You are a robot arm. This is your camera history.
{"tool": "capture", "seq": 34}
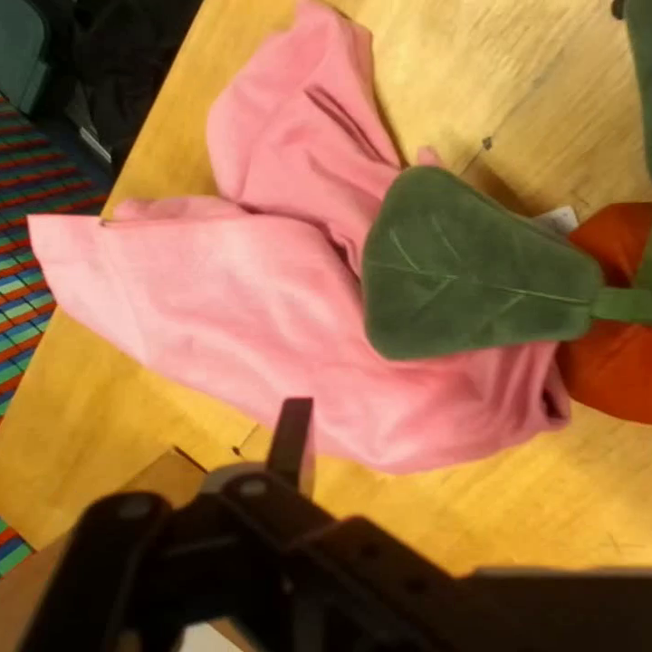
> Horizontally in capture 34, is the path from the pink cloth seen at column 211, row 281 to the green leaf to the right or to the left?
right
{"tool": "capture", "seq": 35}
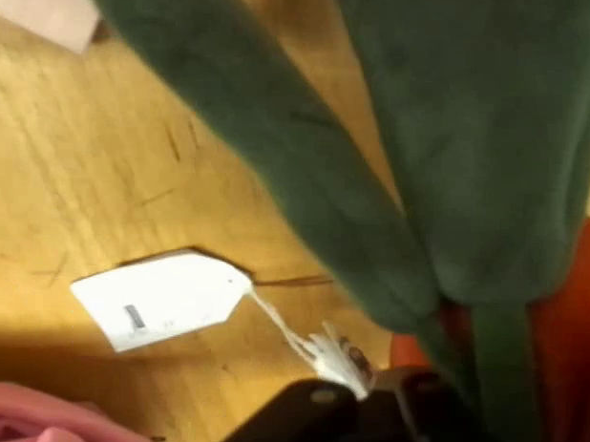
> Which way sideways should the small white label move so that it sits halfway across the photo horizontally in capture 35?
right
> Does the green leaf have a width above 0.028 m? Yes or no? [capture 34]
yes
